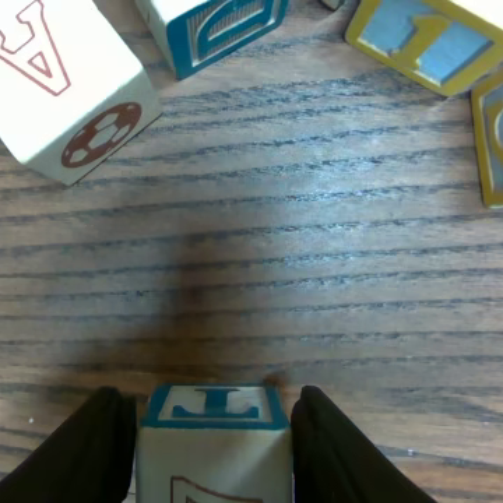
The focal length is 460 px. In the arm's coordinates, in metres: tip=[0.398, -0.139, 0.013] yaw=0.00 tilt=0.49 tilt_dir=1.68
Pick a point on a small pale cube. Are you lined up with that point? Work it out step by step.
Small pale cube: pixel (45, 67)
Where the gripper would land: (192, 412)
Gap right in the image ≈ -0.028 m
Gap up in the image ≈ 0.069 m
Image right, in the arm's axes = (cos(yaw), sin(yaw)) = (cos(0.00), sin(0.00)) = (1.000, 0.000)
Image up, in the arm's axes = (-sin(yaw), cos(yaw)) = (0.000, 1.000)
Move = gap right * image right + gap up * image up = -0.028 * (1.000, 0.000) + 0.069 * (0.000, 1.000) = (-0.028, 0.069) m
Goal = tip + move = (0.398, -0.139) + (-0.028, 0.069) = (0.370, -0.070) m
Length of the move = sqrt((-0.028)^2 + 0.069^2) = 0.074 m
Lined up (within 0.02 m)? 0.074 >= 0.02, so no
